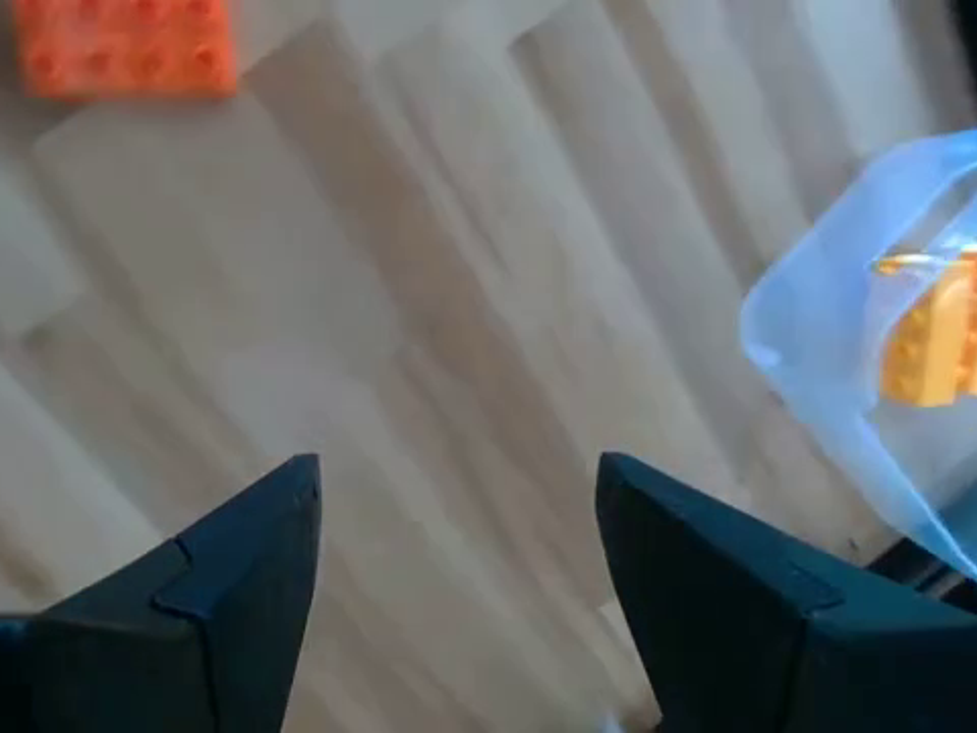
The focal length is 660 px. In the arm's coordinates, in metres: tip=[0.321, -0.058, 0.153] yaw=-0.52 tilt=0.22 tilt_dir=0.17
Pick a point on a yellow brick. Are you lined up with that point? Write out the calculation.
Yellow brick: pixel (957, 322)
Where the gripper would land: (358, 329)
Offset right in the picture ≈ 0.261 m
Offset up in the picture ≈ -0.001 m
Picture right, in the arm's axes = (cos(yaw), sin(yaw)) = (cos(-0.52), sin(-0.52)) = (0.868, -0.497)
Picture up, in the arm's axes = (-sin(yaw), cos(yaw)) = (0.497, 0.868)
Move = offset right * picture right + offset up * picture up = 0.261 * (0.868, -0.497) + (-0.001) * (0.497, 0.868) = (0.226, -0.131) m
Target = tip + move = (0.321, -0.058) + (0.226, -0.131) = (0.547, -0.189) m
Length of the move = sqrt(0.226^2 + (-0.131)^2) = 0.261 m
Lined up (within 0.02 m)? 0.261 >= 0.02, so no
